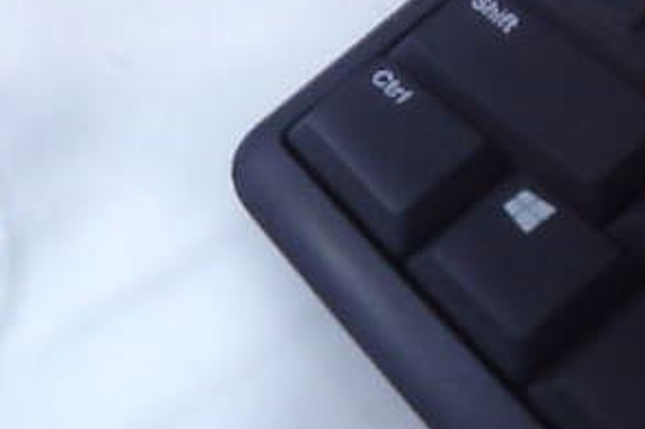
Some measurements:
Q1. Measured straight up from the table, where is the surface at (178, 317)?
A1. 0 inches

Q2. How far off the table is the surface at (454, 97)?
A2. 1 inch

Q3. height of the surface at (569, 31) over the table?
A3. 1 inch

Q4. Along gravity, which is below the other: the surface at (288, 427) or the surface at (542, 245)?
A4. the surface at (288, 427)

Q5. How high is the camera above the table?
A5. 5 inches

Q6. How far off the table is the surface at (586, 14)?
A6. 1 inch

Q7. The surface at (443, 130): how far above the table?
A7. 1 inch

